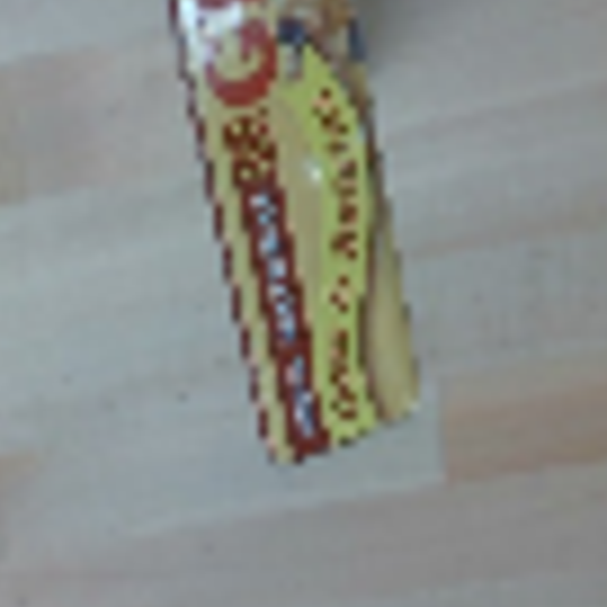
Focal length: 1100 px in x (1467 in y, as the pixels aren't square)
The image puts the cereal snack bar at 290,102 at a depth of 22 centimetres.
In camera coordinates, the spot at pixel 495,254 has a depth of 38 centimetres.
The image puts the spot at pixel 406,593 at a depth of 43 centimetres.
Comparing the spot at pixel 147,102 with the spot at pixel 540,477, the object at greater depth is the spot at pixel 540,477.
